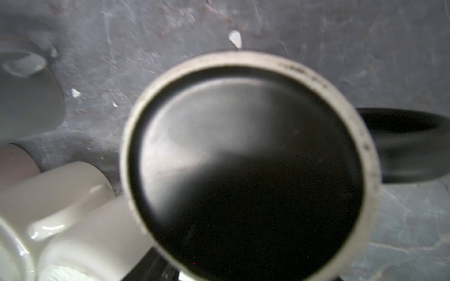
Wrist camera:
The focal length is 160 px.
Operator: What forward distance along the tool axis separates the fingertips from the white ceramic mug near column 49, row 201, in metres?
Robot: The white ceramic mug near column 49, row 201 is 0.043 metres ahead.
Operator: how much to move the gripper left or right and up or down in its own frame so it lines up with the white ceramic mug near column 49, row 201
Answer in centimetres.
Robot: It's 16.4 centimetres to the left and 2.8 centimetres down in the gripper's frame.
